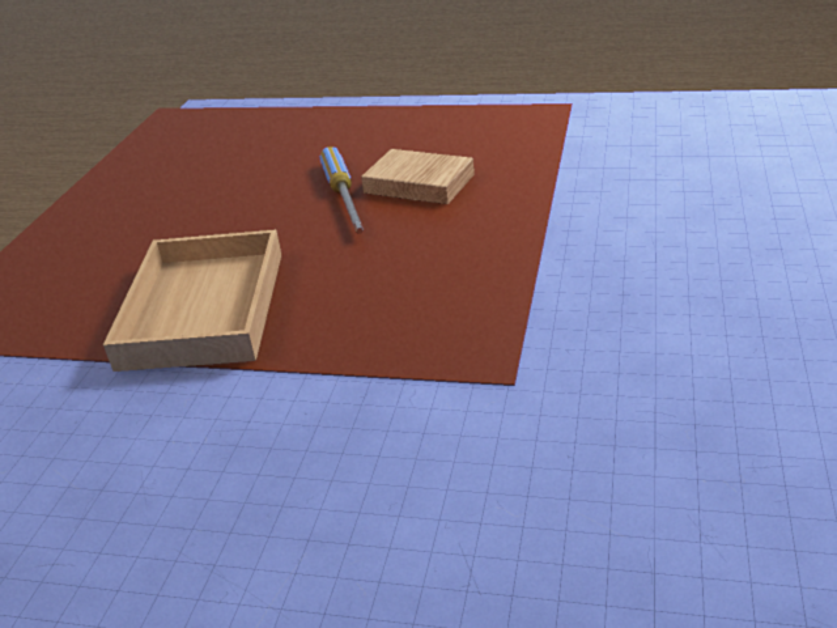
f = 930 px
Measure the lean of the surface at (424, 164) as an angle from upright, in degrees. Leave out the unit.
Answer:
90
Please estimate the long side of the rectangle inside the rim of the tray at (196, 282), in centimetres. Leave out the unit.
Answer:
12.7
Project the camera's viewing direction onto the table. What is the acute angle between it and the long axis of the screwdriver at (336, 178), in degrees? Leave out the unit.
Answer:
10
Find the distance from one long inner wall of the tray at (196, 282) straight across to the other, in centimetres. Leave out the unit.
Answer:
8.8
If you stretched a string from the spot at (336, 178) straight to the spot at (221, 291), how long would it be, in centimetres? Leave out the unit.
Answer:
16.3
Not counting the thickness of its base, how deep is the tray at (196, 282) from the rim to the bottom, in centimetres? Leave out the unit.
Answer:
1.9
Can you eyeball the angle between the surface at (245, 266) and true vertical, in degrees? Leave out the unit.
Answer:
90
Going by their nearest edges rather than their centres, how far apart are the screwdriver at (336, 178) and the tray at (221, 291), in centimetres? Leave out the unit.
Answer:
5.9
